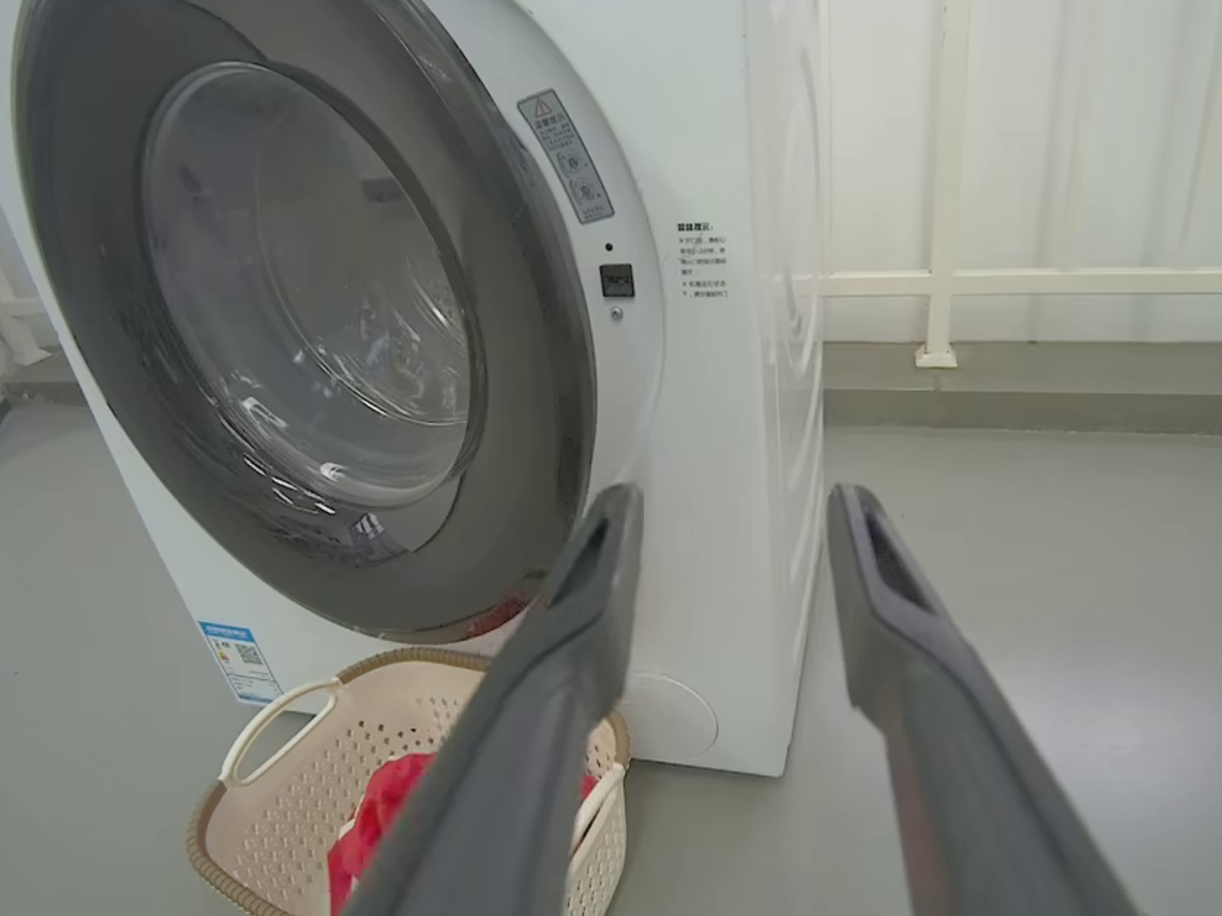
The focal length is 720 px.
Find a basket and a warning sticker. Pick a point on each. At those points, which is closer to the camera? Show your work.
Basket: pixel (275, 811), depth ≈ 54.1 cm
Warning sticker: pixel (542, 109), depth ≈ 43.6 cm
Comparison: 43.6 < 54.1
Closer to the camera: warning sticker
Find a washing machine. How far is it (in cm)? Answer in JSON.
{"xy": [392, 101], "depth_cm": 38.0}
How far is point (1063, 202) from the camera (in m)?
1.201
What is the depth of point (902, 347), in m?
1.354
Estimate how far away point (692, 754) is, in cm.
59.6
